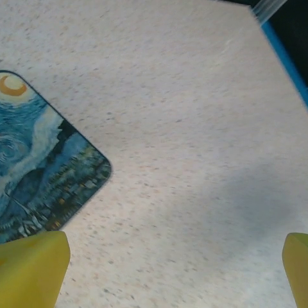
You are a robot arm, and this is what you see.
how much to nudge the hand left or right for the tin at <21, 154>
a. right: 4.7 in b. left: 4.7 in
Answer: b
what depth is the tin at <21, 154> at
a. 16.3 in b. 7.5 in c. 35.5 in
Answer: b
